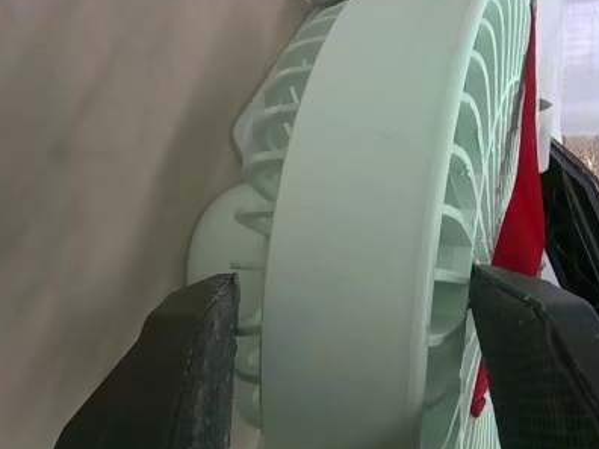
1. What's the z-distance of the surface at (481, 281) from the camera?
About 3.5 in from the camera.
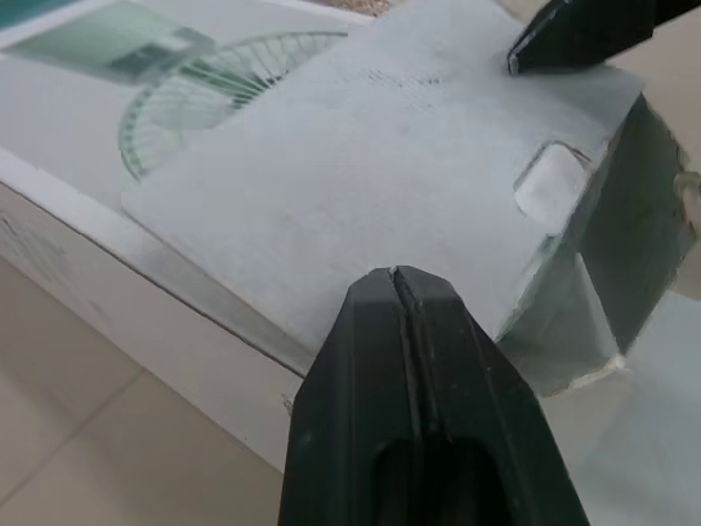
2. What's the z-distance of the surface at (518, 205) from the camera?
About 4.9 in from the camera.
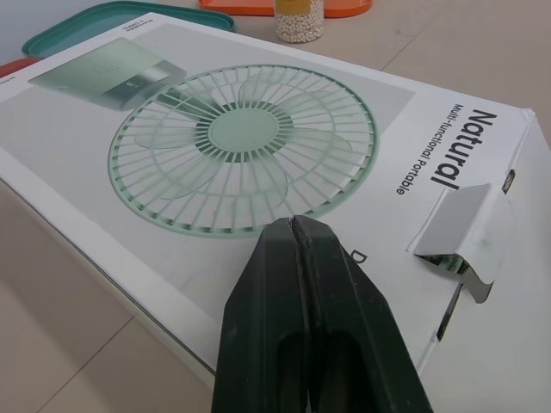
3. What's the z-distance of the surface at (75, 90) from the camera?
About 6.6 in from the camera.
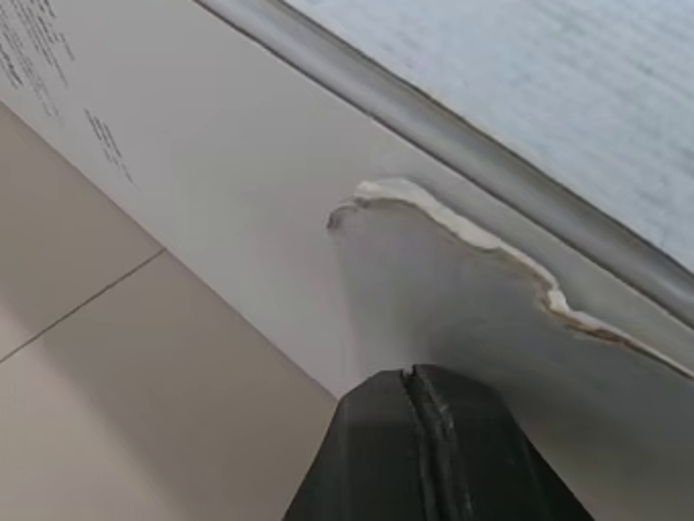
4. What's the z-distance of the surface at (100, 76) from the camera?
About 5.2 in from the camera.
